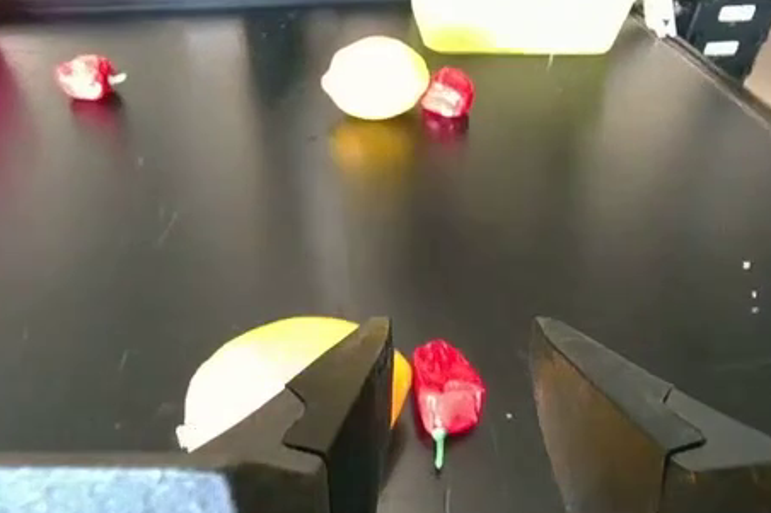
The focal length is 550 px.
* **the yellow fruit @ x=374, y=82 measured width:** 0.06 m
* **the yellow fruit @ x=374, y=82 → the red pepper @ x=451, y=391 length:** 0.23 m
